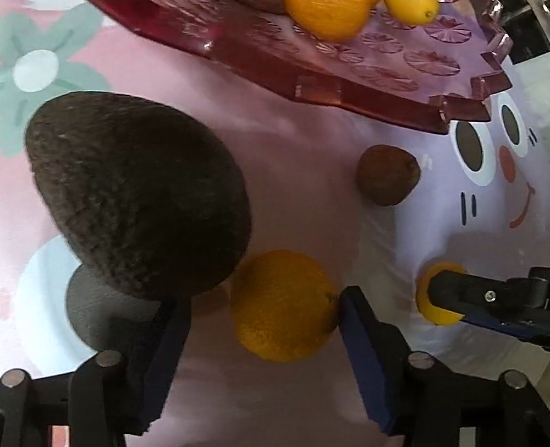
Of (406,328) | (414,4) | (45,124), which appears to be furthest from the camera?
(406,328)

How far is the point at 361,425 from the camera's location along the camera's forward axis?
157 millimetres

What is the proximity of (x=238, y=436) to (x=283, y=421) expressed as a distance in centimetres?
2.2

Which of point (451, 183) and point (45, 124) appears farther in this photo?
point (451, 183)

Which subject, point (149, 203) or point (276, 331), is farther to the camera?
point (276, 331)

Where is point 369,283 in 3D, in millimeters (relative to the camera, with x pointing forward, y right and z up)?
(164, 48, -30)

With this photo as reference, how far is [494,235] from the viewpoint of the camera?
222mm

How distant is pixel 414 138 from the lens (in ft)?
0.621

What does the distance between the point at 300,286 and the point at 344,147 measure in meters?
0.083

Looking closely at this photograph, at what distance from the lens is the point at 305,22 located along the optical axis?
0.423 ft

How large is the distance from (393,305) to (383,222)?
0.147ft

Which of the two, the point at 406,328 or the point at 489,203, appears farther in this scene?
the point at 489,203

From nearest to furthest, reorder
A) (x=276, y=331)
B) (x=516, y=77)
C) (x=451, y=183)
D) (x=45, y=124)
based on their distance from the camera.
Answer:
(x=45, y=124)
(x=276, y=331)
(x=451, y=183)
(x=516, y=77)

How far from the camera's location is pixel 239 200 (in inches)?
3.69

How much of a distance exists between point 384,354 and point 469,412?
0.029 meters

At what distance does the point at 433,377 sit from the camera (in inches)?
2.71

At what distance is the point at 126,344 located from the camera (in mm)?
115

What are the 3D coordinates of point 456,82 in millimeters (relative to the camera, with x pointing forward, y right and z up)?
(121, 79, 59)

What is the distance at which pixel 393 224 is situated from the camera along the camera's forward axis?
0.174 meters

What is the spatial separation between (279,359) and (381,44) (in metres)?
0.155

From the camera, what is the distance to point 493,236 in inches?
8.72

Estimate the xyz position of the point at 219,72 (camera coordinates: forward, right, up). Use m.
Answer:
(0.140, -0.024, 0.067)

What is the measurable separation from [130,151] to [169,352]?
0.057 metres
